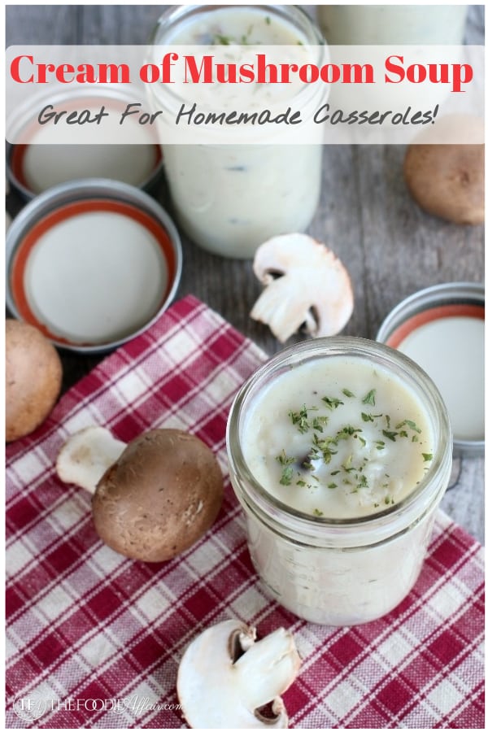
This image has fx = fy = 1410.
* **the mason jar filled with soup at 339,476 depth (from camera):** 51 centimetres
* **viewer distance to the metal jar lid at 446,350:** 67 centimetres
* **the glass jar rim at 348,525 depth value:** 49 centimetres
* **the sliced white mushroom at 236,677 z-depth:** 56 centimetres
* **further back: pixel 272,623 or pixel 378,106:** Pixel 378,106
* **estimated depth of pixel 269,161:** 64 centimetres
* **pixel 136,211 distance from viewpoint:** 70 centimetres
